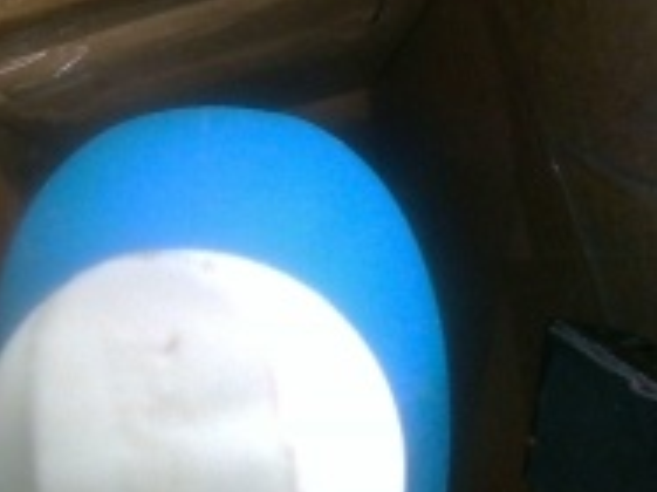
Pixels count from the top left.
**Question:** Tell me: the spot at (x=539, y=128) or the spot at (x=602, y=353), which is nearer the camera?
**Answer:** the spot at (x=602, y=353)

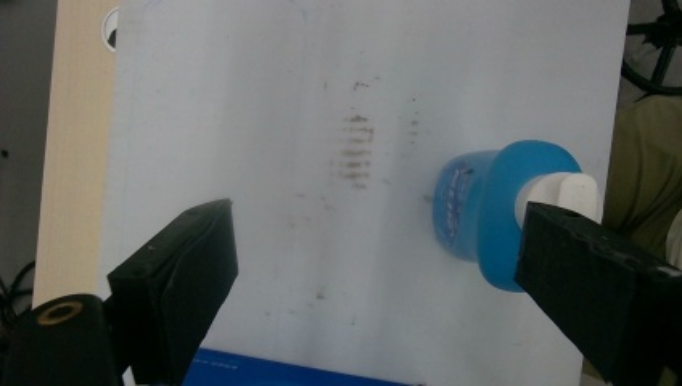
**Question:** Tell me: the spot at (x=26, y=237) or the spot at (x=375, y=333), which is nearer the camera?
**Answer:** the spot at (x=375, y=333)

